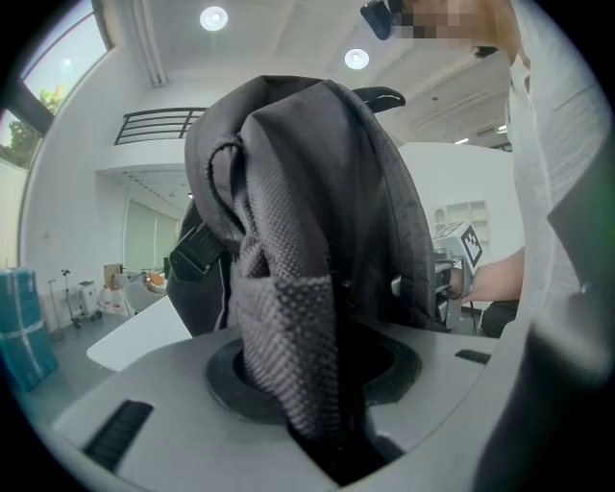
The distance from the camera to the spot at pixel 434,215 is 222 centimetres.
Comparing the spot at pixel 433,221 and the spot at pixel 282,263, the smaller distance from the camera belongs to the spot at pixel 282,263.
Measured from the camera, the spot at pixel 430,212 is 230 centimetres away.
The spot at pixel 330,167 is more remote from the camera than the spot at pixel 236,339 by 5 centimetres.
